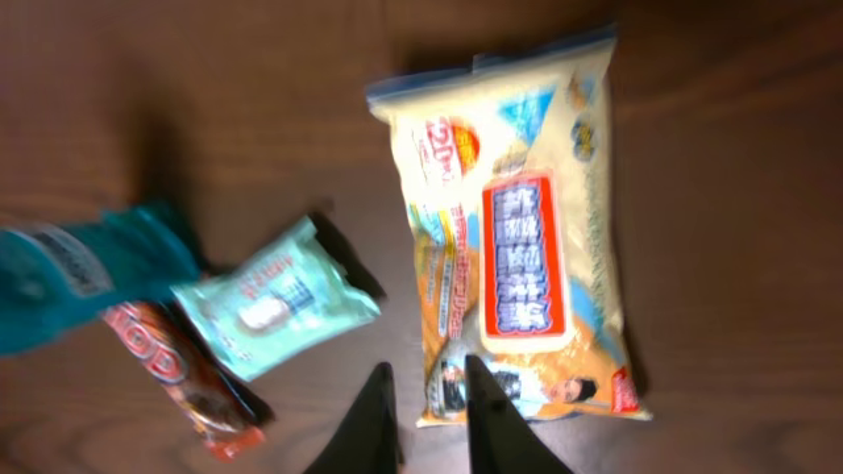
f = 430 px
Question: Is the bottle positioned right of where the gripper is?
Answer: No.

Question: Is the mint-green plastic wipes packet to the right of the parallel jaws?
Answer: No.

